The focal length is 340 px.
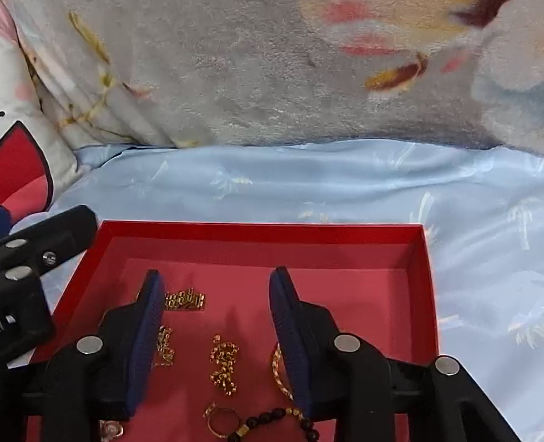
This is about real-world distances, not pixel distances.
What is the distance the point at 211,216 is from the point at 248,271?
0.063 m

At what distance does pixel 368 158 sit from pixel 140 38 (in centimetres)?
23.6

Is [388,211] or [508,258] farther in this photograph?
[388,211]

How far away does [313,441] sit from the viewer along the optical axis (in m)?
0.173

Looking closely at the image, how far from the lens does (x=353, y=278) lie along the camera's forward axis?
24.7cm

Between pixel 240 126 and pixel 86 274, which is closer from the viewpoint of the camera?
pixel 86 274

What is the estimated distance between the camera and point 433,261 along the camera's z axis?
9.20 inches

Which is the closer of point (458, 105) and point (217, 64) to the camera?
point (458, 105)

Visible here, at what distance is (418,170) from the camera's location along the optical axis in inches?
10.77

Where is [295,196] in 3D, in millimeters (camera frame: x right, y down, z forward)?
(20, -21, 293)

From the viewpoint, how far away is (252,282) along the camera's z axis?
0.844 ft

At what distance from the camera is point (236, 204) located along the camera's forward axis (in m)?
0.301

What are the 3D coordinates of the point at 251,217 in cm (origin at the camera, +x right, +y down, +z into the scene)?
(-1.7, -0.3, 28.6)

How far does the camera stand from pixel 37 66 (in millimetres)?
357

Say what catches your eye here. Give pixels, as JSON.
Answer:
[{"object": "pale blue sheet", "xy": [519, 266]}]

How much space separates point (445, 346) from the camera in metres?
0.202

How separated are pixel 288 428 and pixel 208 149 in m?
0.270

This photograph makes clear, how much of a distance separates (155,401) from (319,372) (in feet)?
0.574
